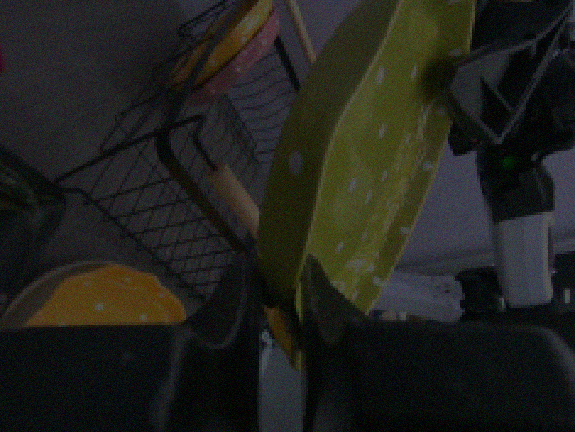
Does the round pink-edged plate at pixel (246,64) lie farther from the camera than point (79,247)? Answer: yep
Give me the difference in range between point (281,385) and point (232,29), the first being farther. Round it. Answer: Point (281,385) is 8in farther back.
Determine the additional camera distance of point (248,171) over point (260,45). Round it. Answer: That's about 11in.
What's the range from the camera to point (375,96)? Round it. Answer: About 7in.
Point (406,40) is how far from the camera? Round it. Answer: 7in.
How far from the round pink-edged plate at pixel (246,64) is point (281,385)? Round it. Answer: Around 21in, point to point.
